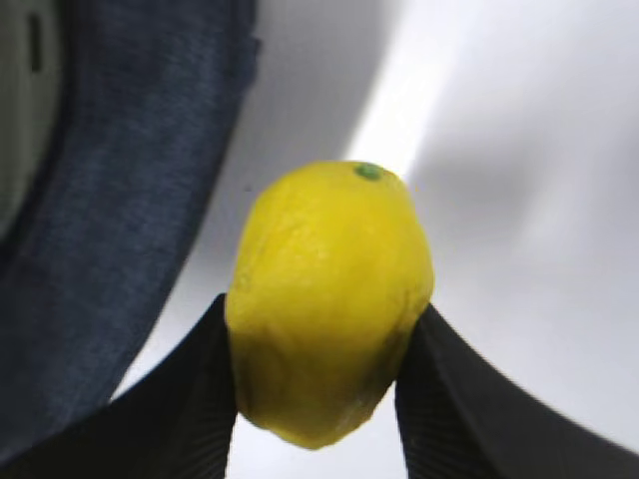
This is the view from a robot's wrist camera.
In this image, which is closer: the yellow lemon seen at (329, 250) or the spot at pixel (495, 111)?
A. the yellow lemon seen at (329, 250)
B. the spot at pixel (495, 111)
A. the yellow lemon seen at (329, 250)

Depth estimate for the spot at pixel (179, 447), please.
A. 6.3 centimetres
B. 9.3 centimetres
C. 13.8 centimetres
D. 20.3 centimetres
A. 6.3 centimetres

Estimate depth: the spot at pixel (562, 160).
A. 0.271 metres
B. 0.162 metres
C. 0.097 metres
B. 0.162 metres

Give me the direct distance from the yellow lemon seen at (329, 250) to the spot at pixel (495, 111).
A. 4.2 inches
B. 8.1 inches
A. 4.2 inches

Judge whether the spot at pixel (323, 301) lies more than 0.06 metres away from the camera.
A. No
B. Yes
B. Yes

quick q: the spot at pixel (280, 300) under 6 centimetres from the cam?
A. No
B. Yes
A. No

